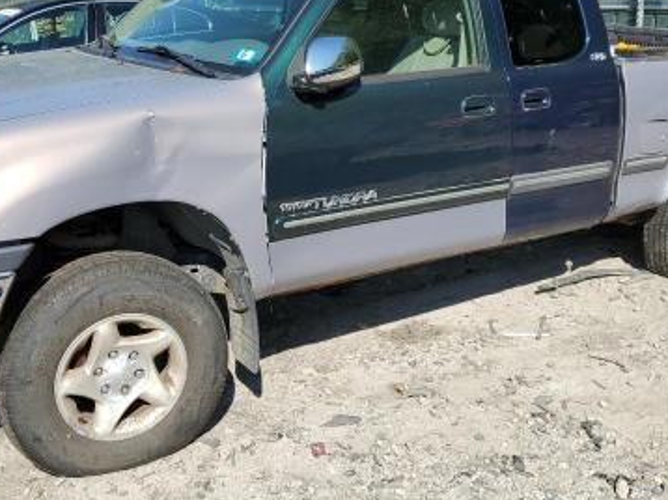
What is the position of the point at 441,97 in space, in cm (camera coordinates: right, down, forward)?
(46, -65, 402)

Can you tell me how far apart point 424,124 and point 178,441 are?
5.26 feet

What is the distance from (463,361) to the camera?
4.47 metres

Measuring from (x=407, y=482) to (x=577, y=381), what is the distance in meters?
1.13

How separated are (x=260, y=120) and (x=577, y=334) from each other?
209 centimetres

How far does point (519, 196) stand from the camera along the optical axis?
4398 mm

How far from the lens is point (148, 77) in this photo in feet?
12.3

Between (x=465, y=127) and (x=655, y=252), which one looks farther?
(x=655, y=252)

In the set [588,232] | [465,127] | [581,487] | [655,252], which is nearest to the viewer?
[581,487]

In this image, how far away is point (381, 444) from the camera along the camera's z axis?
12.3 ft

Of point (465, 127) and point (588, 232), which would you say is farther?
point (588, 232)

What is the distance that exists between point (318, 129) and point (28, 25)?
5511mm

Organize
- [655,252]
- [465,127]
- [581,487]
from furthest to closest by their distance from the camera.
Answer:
[655,252], [465,127], [581,487]

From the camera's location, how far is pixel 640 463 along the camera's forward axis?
141 inches

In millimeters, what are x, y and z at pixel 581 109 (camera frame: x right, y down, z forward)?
(1178, -671, 4485)

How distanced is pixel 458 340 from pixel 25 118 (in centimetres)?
235

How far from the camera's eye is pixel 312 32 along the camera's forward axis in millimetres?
3754

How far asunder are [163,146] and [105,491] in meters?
1.24

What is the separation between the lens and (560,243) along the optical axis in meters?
6.10

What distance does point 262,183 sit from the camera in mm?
3648

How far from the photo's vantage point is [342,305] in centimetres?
516

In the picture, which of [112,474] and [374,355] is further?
[374,355]

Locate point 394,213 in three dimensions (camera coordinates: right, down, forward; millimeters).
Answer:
(256, -154, 4016)
